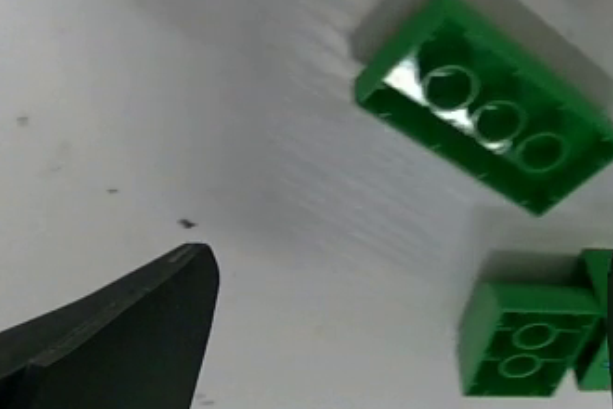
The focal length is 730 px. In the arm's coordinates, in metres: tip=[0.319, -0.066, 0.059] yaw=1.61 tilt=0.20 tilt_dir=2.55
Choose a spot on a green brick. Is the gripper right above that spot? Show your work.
Green brick: at (448, 82)
Spot straight below the gripper: (370, 126)
Offset right in the image ≈ 0.018 m
Offset up in the image ≈ 0.018 m
Image right, in the arm's axes = (cos(yaw), sin(yaw)) = (cos(1.61), sin(1.61)) = (-0.039, 0.999)
Image up, in the arm's axes = (-sin(yaw), cos(yaw)) = (-0.999, -0.039)
Move = offset right · image right + offset up · image up = 0.018 · (-0.039, 0.999) + 0.018 · (-0.999, -0.039) = (-0.019, 0.017) m
New position = tip + move = (0.319, -0.066) + (-0.019, 0.017) = (0.300, -0.049) m
Distance to move = √((-0.019)² + 0.017²) = 0.025 m
Lined up (within 0.02 m)? 0.025 ≥ 0.02, so no
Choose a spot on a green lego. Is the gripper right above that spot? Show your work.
Green lego: at (522, 333)
Spot straight below the gripper: (370, 126)
Offset right in the image ≈ 0.043 m
Offset up in the image ≈ -0.072 m
Image right, in the arm's axes = (cos(yaw), sin(yaw)) = (cos(1.61), sin(1.61)) = (-0.039, 0.999)
Image up, in the arm's axes = (-sin(yaw), cos(yaw)) = (-0.999, -0.039)
Move = offset right · image right + offset up · image up = 0.043 · (-0.039, 0.999) + (-0.072) · (-0.999, -0.039) = (0.070, 0.046) m
New position = tip + move = (0.319, -0.066) + (0.070, 0.046) = (0.389, -0.020) m
Distance to move = √(0.070² + 0.046²) = 0.084 m
Lined up (within 0.02 m)? 0.084 ≥ 0.02, so no
